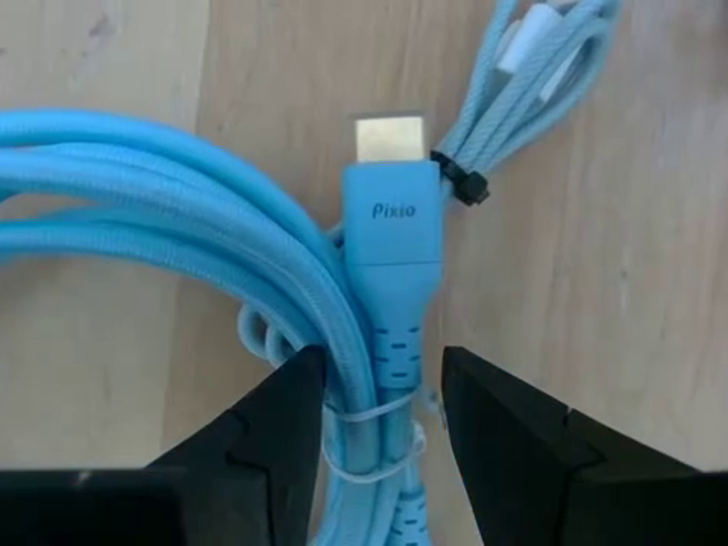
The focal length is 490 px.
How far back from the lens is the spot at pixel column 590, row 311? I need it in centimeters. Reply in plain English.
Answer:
The spot at pixel column 590, row 311 has a depth from the camera of 12.3 centimeters.
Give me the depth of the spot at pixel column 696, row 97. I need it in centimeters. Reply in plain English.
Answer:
Along the camera's viewing axis, the spot at pixel column 696, row 97 is 12.2 centimeters out.
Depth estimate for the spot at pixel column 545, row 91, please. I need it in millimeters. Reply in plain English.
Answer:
From where the picture was taken, the spot at pixel column 545, row 91 is about 108 millimeters away.
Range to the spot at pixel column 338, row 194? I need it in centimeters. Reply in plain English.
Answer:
The z-distance from the camera to the spot at pixel column 338, row 194 is 10.8 centimeters.
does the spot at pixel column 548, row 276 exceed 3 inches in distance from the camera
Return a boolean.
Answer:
true
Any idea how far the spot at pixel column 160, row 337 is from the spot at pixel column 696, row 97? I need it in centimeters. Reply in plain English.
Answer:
distance from the spot at pixel column 160, row 337 to the spot at pixel column 696, row 97 is roughly 13.7 centimeters
